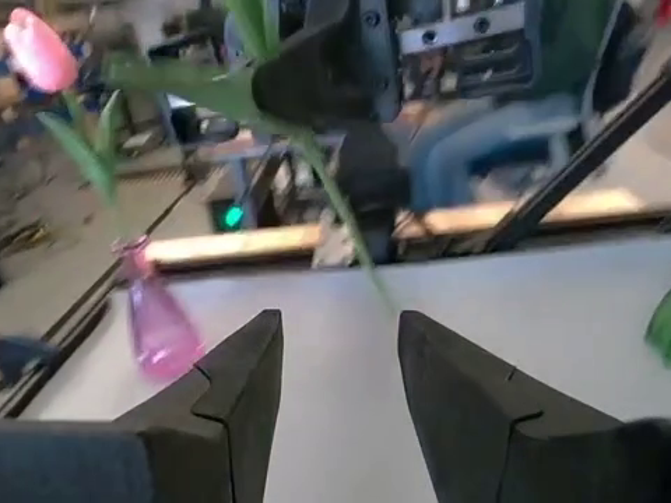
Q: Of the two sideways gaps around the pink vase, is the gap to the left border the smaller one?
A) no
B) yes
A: B) yes
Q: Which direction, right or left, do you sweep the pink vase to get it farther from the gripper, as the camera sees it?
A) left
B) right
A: A) left
